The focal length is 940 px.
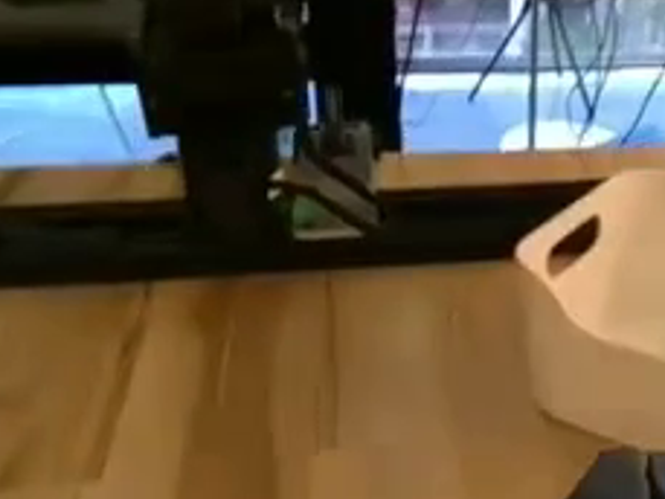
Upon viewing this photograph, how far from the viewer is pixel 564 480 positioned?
0.398 m

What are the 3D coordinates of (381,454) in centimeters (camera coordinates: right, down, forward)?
(2.3, 9.3, 42.8)

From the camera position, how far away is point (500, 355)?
0.490 metres

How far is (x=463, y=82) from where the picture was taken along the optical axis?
3279 mm

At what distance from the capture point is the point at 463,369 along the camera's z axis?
0.482 metres

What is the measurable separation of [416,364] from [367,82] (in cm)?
43.9

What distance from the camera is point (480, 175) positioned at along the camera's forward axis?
0.699 meters

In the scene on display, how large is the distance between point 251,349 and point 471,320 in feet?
0.389

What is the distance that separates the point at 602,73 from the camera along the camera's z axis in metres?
3.110

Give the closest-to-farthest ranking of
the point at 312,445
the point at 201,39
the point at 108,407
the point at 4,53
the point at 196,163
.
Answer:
the point at 312,445, the point at 108,407, the point at 201,39, the point at 196,163, the point at 4,53

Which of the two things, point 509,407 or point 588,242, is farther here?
point 588,242

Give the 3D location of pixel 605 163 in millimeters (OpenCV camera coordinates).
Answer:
(208, -67, 704)

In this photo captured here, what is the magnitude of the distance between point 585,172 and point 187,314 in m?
0.314

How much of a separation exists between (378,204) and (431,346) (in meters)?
0.135

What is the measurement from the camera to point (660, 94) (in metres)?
2.963

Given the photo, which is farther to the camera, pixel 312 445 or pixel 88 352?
pixel 88 352

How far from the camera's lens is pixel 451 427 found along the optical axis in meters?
0.438

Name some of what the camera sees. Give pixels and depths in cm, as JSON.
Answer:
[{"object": "bench", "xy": [59, 474], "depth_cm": 43.7}]
